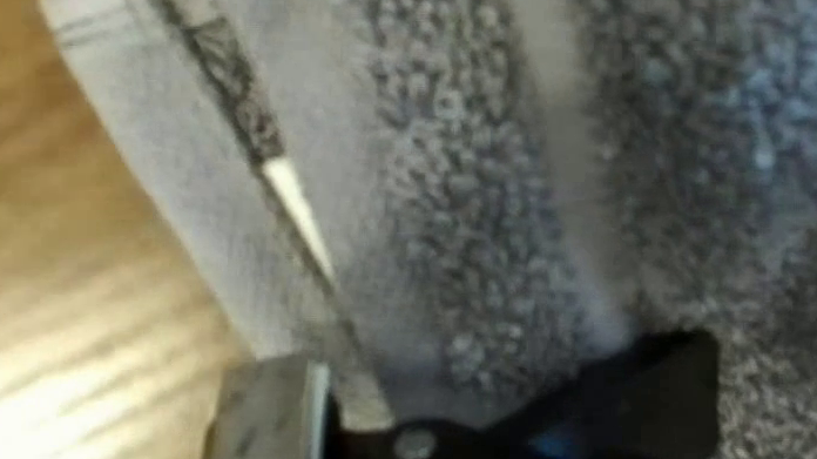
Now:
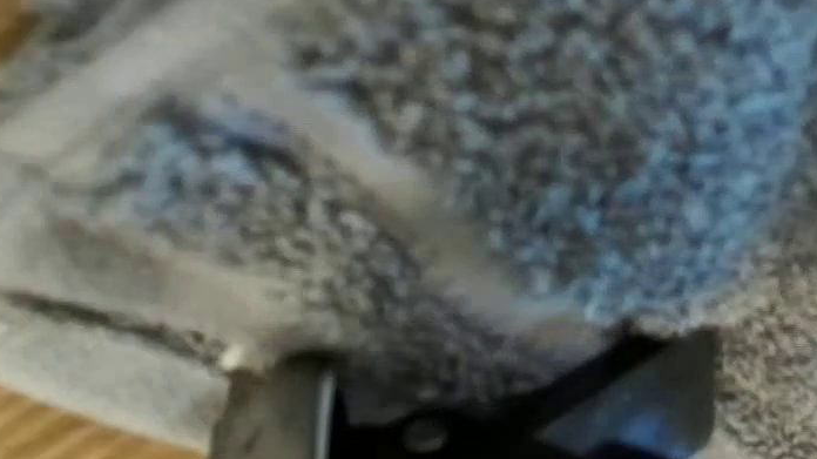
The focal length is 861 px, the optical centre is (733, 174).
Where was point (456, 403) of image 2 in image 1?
on the gripper
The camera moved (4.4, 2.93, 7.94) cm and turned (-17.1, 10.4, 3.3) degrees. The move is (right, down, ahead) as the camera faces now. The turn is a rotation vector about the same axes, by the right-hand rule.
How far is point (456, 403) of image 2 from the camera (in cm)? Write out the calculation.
In image 1: it moves with the camera, so can't triangulate
Estimated depth ≈ 10.9 cm
